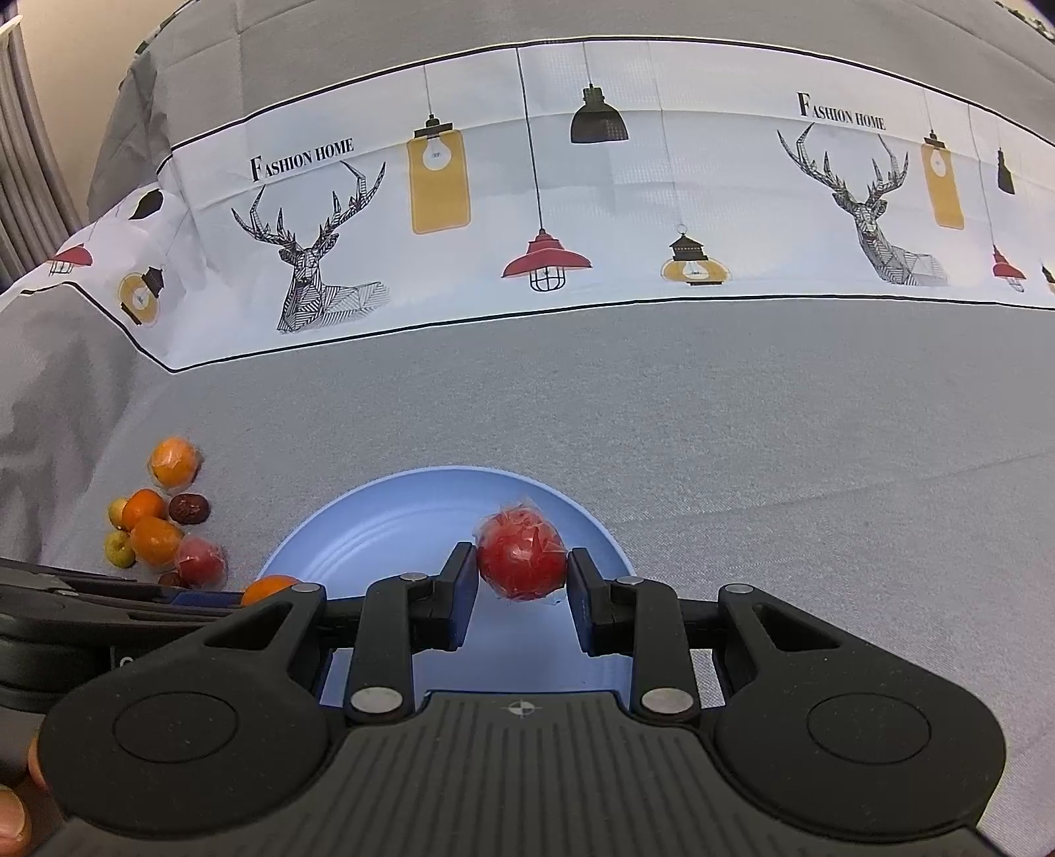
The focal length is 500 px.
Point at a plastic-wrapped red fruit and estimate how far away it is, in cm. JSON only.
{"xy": [521, 558], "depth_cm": 14.0}
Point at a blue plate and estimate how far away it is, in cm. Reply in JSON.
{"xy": [397, 525], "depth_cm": 26.5}
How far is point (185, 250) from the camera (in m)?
0.47
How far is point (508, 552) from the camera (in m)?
0.14
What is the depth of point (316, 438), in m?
0.34
